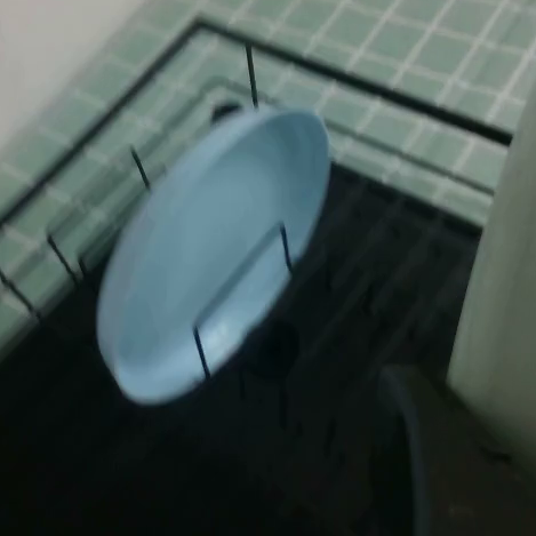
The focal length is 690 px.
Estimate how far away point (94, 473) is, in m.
0.430
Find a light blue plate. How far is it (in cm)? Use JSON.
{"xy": [254, 176], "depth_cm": 38.0}
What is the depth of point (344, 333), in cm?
44.2
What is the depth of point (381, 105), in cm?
52.3
